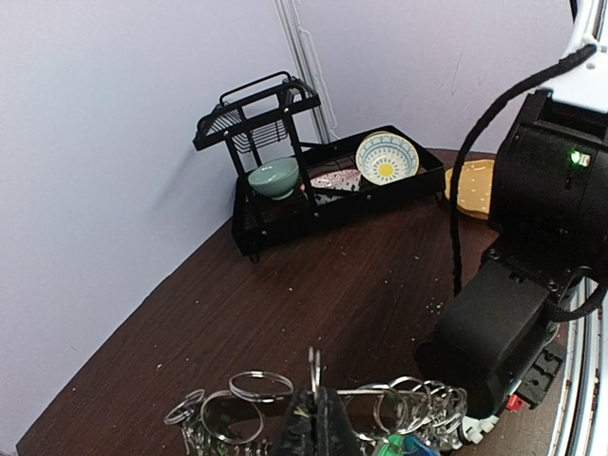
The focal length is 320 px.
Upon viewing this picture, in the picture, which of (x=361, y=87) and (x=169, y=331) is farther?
(x=361, y=87)

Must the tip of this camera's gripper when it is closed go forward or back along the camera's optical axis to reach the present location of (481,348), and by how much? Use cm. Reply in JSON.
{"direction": "forward", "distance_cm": 2.4}

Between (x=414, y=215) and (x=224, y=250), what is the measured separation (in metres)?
0.383

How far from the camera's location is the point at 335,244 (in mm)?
562

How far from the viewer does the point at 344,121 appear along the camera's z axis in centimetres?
92.8

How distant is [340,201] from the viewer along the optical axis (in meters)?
0.540

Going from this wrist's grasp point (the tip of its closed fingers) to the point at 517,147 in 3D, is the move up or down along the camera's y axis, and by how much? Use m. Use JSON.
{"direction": "up", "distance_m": 0.098}

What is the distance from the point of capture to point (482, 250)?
45.2 cm

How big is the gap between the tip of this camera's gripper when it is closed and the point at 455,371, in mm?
83

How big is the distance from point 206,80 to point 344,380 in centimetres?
65.1

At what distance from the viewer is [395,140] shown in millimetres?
615

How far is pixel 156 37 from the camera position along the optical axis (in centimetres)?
50.9

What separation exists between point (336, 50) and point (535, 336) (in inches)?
33.88

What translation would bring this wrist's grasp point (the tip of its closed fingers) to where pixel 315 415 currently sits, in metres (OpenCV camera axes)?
(0.000, -0.005, -0.018)

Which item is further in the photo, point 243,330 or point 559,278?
point 243,330

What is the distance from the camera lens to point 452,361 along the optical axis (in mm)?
135

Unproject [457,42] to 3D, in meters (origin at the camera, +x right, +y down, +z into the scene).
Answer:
(0.331, -0.449, 0.591)

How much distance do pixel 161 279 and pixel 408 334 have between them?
1.650 ft

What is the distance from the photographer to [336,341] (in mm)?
406

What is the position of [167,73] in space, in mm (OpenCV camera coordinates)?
(-300, -337, 552)

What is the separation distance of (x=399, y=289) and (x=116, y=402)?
48.0cm

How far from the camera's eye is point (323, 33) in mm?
763

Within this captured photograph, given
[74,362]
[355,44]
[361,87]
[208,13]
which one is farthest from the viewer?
[361,87]

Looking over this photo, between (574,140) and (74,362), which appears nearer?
(574,140)

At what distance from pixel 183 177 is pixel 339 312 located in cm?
43.6

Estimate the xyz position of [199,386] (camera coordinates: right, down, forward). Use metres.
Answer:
(-0.160, 0.210, 0.400)

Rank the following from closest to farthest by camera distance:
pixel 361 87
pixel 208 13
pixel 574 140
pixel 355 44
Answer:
pixel 574 140
pixel 208 13
pixel 355 44
pixel 361 87
